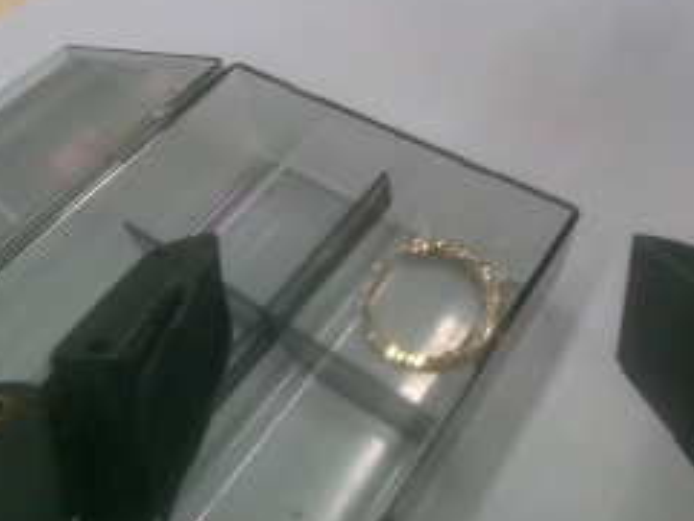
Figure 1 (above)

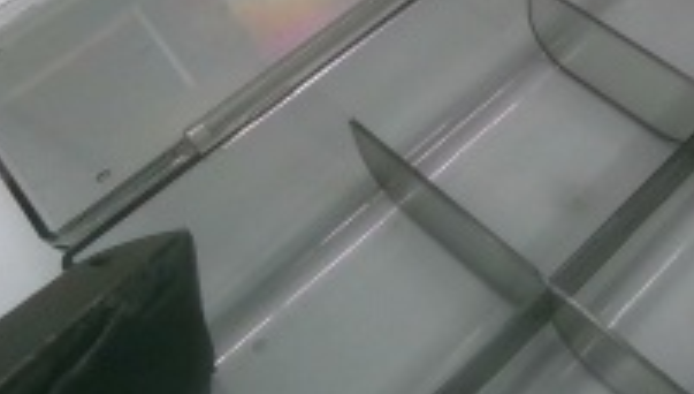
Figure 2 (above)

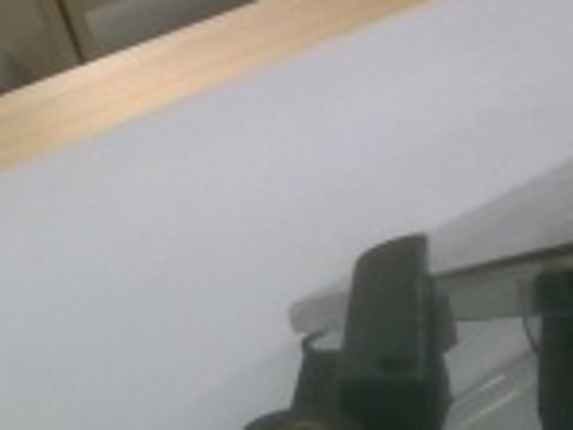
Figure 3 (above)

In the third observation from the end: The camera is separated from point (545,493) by 16.2 cm.
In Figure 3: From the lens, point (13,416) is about 23.5 cm away.
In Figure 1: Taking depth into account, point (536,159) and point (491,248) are 4.5 cm apart.
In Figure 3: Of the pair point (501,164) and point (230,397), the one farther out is point (501,164).
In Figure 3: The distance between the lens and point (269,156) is 31.0 cm.
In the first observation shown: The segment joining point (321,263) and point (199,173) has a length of 7.5 cm.
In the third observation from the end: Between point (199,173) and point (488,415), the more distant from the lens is point (199,173).
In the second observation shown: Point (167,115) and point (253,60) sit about 2.8 cm from each other.
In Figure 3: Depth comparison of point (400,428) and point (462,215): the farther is point (462,215).
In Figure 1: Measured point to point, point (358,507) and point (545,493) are 4.8 cm apart.
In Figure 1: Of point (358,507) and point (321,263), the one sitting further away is point (321,263).
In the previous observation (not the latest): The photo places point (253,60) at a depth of 21.7 cm.
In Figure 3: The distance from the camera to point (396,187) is 28.5 cm.
